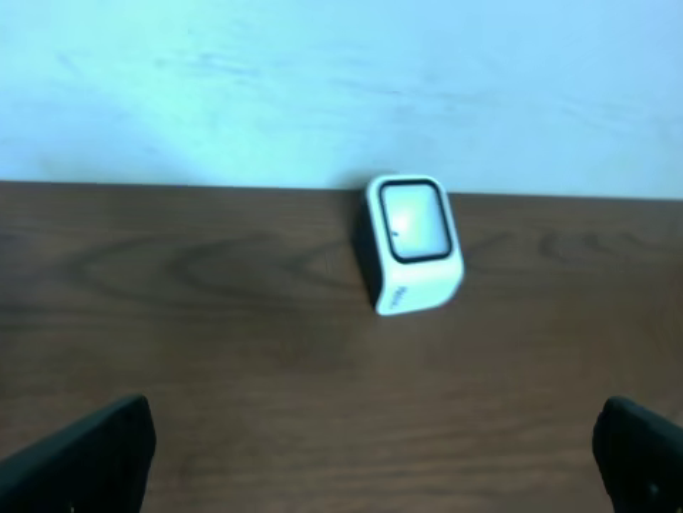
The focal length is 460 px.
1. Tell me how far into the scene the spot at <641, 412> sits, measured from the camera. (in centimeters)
7.9 centimeters.
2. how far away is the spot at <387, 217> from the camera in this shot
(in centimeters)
44.3 centimeters.
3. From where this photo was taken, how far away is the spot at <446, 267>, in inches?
17.7 inches.
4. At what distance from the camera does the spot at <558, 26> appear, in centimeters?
42.1 centimeters.
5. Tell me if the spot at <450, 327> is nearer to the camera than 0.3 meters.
No.
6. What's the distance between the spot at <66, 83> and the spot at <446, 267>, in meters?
0.365 meters.
